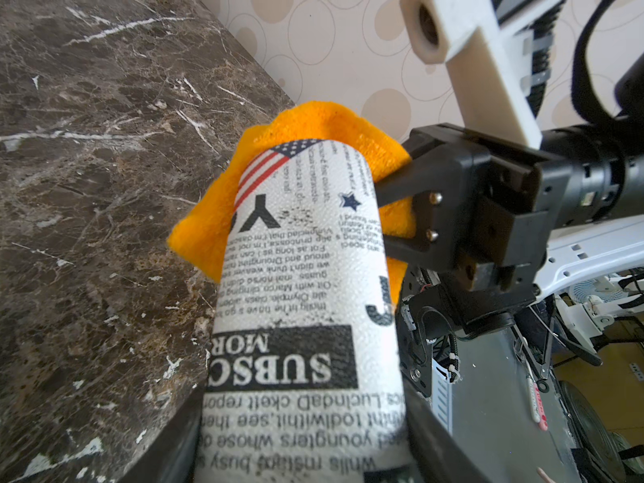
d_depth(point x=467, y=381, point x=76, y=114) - 21.5 cm
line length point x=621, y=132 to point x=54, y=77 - 42.7 cm
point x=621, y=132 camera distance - 15.3 cm
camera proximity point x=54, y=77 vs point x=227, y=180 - point x=227, y=180
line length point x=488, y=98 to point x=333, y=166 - 8.8 cm
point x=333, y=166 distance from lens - 11.1 cm
